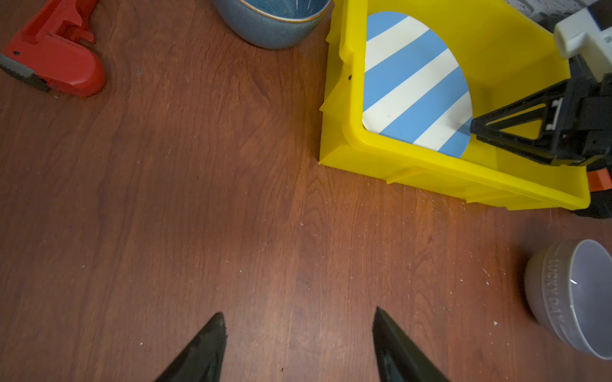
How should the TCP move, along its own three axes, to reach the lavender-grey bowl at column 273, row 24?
24 mm to the left, then 135 mm up, then 196 mm forward

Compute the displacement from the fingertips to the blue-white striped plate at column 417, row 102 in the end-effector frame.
151 mm to the right, then 67 mm up, then 229 mm forward

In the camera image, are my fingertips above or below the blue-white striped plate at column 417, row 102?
below

